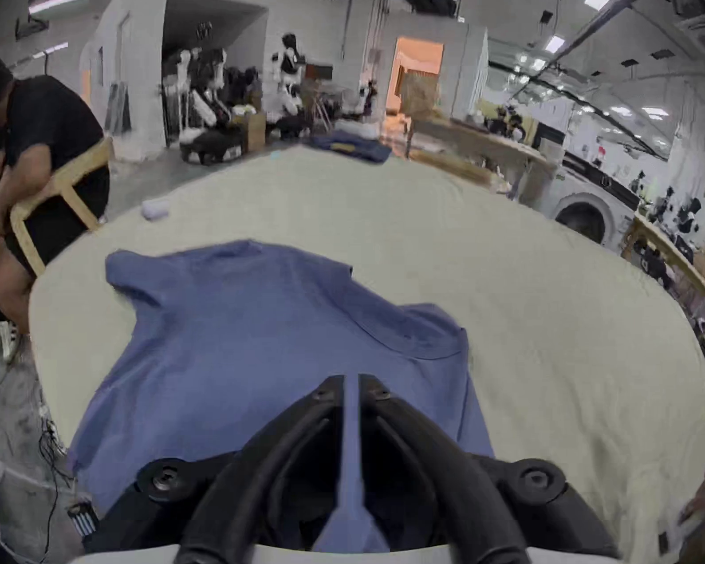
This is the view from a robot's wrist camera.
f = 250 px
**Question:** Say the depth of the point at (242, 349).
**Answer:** 0.7 ft.

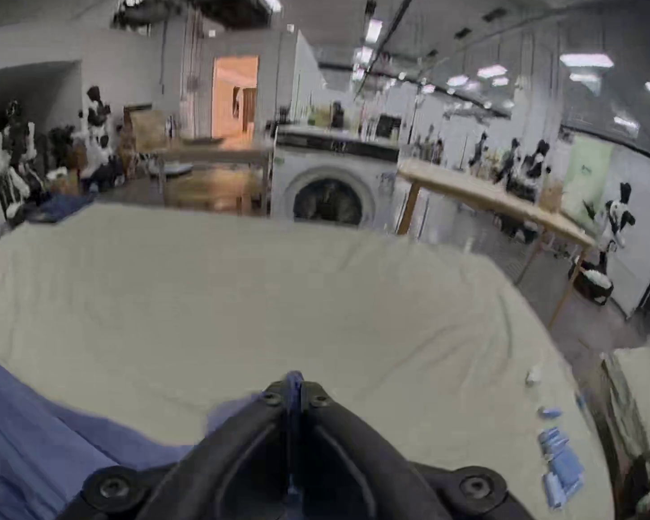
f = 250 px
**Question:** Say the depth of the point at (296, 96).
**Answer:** 17.7 ft.

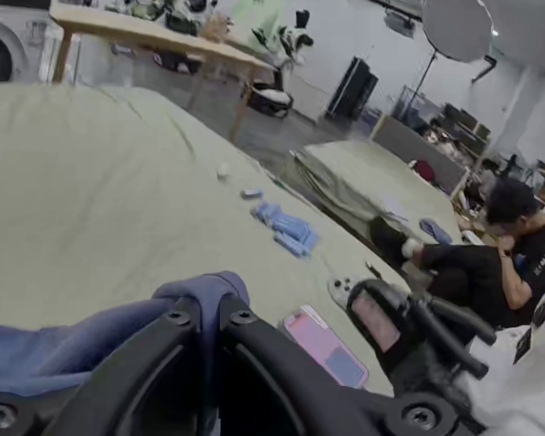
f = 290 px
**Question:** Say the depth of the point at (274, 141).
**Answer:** 9.9 ft.

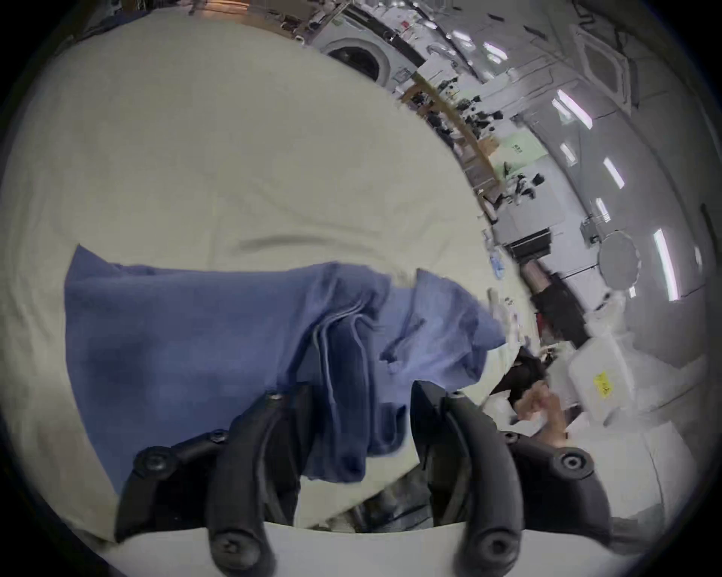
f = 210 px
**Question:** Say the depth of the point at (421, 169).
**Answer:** 1.5 ft.

